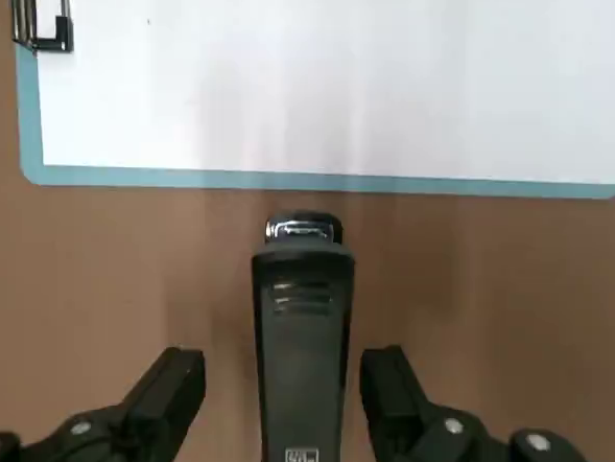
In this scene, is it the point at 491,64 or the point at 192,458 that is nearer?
the point at 491,64

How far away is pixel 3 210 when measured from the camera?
0.20m

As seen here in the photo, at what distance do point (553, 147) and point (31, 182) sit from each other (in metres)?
0.27

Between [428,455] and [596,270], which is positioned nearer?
[428,455]

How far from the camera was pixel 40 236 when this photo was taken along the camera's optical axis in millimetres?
207

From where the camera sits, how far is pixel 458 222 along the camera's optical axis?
210 mm

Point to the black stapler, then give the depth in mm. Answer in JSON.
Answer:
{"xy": [303, 330], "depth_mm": 140}

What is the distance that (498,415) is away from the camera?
0.22m

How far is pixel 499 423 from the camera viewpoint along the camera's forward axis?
0.22m

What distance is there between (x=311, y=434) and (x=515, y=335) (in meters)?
0.13

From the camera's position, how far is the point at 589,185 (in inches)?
8.20

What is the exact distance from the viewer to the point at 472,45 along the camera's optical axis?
200mm

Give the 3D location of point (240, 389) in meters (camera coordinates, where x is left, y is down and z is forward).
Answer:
(0.036, 0.085, 0.218)

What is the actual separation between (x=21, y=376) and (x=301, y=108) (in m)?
0.20

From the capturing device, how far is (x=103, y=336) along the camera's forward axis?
21.3 centimetres

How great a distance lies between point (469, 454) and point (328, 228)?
126mm

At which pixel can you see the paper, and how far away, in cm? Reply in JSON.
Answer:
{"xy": [329, 70], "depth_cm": 20.0}

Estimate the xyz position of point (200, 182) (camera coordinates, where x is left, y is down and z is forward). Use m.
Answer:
(0.054, -0.025, 0.205)

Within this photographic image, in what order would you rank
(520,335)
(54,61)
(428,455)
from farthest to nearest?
(520,335) → (54,61) → (428,455)

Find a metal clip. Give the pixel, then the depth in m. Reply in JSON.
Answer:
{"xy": [24, 13], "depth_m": 0.190}
